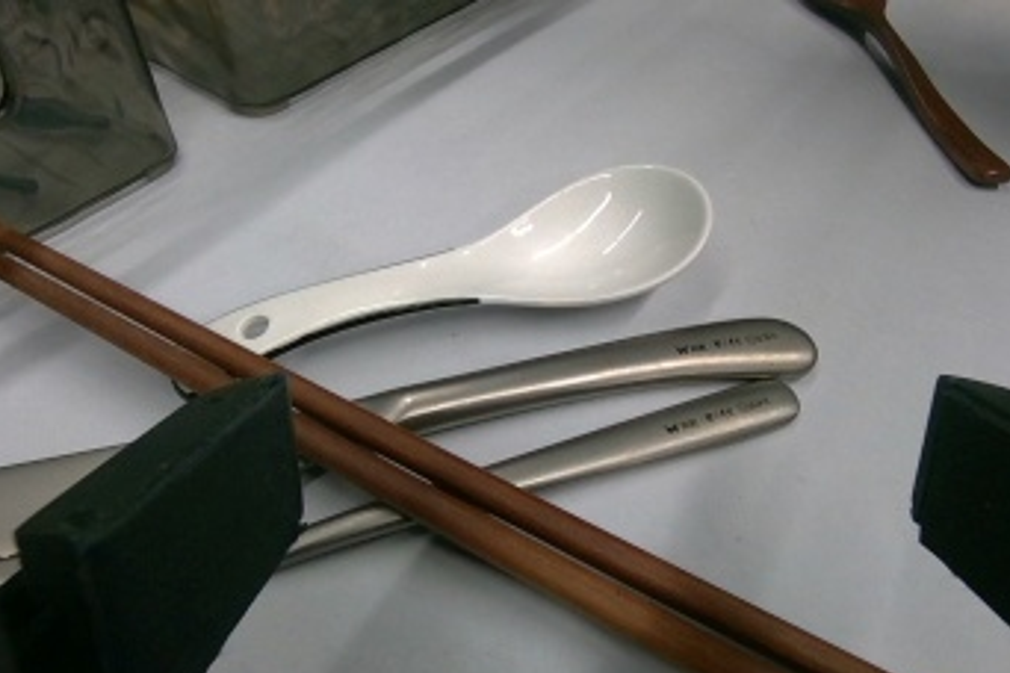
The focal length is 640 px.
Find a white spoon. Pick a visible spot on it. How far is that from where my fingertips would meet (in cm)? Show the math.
Where the fingertips would meet: at (603, 396), depth ≈ 11.4 cm
White spoon: at (595, 246), depth ≈ 16.8 cm
Ahead = object depth - fingertip depth = 16.8 - 11.4 = 5.4 cm
Right of the fingertips ≈ 0.2 cm
Down from the fingertips ≈ -3.6 cm
Total distance = √(ahead² + right² + down²) = √(5.4² + 0.2² + (-3.6)²) = 6.5 cm
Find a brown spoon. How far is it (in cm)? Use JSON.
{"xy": [970, 146], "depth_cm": 23.6}
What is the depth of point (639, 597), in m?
0.114
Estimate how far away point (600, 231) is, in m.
0.171
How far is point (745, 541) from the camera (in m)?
0.136
